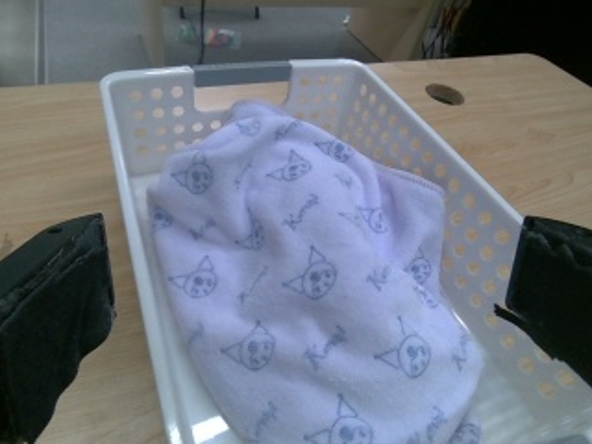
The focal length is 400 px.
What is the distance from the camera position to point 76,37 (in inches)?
69.88

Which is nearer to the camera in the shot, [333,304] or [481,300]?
[333,304]

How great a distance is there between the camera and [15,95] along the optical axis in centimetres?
36.8

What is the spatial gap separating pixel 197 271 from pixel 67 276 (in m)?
0.181

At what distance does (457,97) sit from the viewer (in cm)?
51.6

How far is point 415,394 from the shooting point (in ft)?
0.640

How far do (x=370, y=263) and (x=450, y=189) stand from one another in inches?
3.76

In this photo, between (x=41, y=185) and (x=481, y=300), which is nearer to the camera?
(x=481, y=300)

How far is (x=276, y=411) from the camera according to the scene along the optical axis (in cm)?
19.2

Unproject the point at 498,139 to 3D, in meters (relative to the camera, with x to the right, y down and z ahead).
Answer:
(0.224, -0.092, 0.460)

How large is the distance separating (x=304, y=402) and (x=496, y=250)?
14.8 cm

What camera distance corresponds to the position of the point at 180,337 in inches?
9.26

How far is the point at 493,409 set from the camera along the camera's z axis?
0.793 feet

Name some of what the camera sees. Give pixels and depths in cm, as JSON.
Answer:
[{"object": "towel", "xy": [311, 278], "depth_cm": 21.9}, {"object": "basket", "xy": [145, 102], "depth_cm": 28.6}]

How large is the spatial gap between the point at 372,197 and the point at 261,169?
80mm

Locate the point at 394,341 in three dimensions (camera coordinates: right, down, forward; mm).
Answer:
(48, 59, 202)

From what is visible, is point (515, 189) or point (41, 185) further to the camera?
point (515, 189)

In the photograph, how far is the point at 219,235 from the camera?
0.259 m
